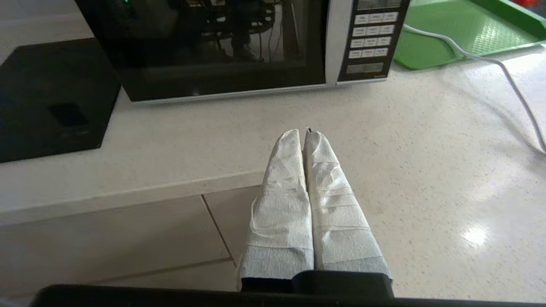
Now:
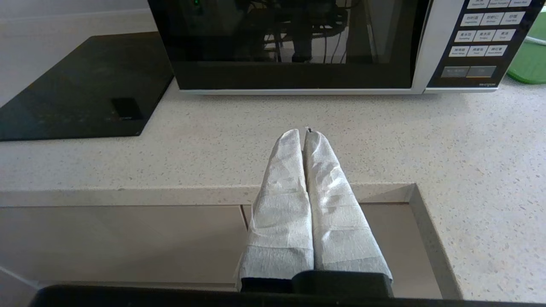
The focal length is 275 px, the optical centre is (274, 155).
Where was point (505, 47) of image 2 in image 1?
[386, 49]
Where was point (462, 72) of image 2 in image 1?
[360, 69]
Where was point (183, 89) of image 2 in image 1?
[135, 101]
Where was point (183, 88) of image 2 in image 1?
[134, 99]
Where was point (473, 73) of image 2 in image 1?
[368, 68]
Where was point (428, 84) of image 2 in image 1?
[338, 79]
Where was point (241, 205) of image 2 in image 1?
[202, 195]
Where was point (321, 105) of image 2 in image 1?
[258, 103]
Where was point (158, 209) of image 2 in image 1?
[131, 208]
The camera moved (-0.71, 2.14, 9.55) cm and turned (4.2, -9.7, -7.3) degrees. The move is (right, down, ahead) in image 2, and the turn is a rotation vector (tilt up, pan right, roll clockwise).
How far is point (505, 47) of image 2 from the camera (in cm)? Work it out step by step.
Match in image 1: (386, 49)
Lens distortion: small
With the camera's turn undone = (386, 49) rotated by (-4.2, 9.7, 7.3) degrees = (454, 82)
Parallax in x = 454 − 505 = -51 px
Pixels from centre = 454 − 274 = 180 px
Depth = (focal length × move right − pixels from centre × move ahead) / parallax = (275 × (-0.71) − 180 × 9.55) / (-51) = (-195.25 − 1719) / (-51) = -1914.25 / (-51) = 37.5 cm
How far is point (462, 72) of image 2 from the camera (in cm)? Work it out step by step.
Match in image 1: (360, 69)
Lens distortion: small
With the camera's turn undone = (360, 69) rotated by (-4.2, 9.7, 7.3) degrees = (422, 100)
Parallax in x = 422 − 462 = -40 px
Pixels from centre = 422 − 274 = 148 px
Depth = (focal length × move right − pixels from centre × move ahead) / parallax = (275 × (-0.71) − 148 × 9.55) / (-40) = (-195.25 − 1413.4) / (-40) = -1608.65 / (-40) = 40.2 cm
